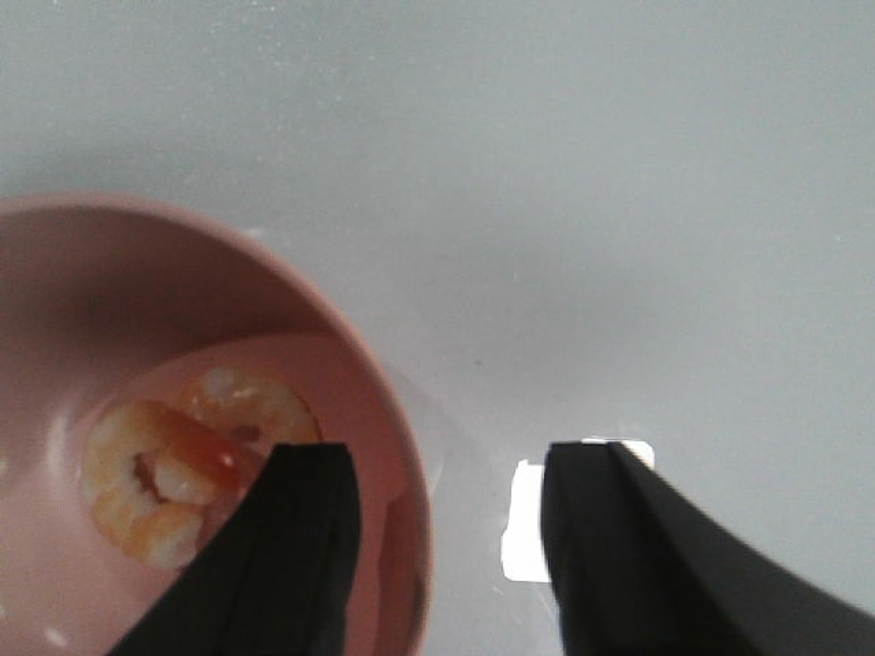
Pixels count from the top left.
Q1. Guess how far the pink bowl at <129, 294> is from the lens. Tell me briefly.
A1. I'd say 164 millimetres.

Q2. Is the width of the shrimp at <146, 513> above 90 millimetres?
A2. no

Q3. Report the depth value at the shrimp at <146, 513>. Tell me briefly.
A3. 175 millimetres from the camera.

